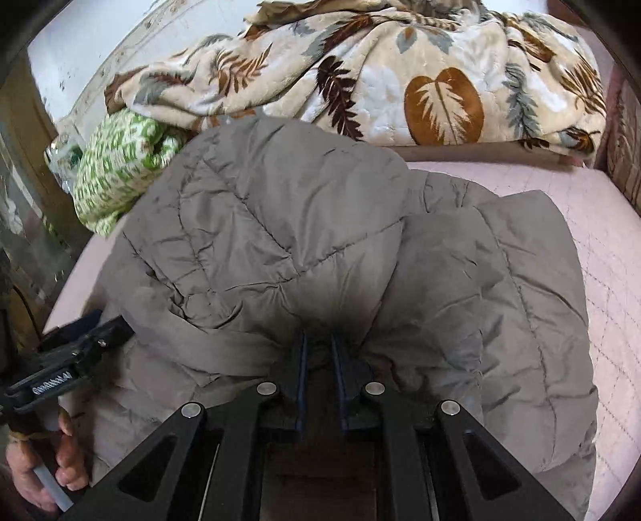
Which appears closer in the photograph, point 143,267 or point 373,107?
point 143,267

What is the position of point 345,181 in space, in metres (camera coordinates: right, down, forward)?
(0.017, -0.055, 0.134)

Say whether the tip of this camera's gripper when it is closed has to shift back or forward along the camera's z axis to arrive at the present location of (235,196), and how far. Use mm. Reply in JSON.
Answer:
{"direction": "forward", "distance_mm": 30}

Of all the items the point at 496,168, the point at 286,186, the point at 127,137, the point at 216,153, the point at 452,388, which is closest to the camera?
the point at 452,388

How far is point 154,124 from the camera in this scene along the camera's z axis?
11.94 inches

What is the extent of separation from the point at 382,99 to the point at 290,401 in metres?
0.351

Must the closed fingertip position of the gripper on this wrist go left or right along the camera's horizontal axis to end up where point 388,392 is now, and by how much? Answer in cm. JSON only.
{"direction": "right", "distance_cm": 2.3}

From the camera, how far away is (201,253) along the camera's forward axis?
0.479 feet

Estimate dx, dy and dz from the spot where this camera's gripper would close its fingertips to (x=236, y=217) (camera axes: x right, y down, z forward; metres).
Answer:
(-0.052, -0.074, 0.020)

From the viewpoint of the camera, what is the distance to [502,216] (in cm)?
13.0

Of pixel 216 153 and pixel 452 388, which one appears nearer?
pixel 452 388

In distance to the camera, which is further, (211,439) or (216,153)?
(216,153)

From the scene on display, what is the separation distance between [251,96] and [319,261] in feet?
1.068

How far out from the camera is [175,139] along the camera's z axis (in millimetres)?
356

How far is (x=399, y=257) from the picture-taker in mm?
123

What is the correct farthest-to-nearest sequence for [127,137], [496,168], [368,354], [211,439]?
[127,137], [496,168], [368,354], [211,439]

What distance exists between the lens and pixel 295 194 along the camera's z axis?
137mm

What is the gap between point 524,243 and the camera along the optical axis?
0.112 metres

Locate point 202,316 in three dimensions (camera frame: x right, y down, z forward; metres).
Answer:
(-0.064, 0.023, 0.128)

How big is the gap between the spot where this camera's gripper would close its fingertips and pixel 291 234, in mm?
61

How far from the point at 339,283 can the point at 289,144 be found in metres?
0.109

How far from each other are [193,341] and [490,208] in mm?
210

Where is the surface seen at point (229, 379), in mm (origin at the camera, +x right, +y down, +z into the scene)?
(-44, 52, 111)

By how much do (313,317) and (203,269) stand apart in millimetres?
77

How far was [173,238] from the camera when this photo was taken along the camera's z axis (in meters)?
0.149

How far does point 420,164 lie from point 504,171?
0.133 meters

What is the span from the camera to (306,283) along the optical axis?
123mm
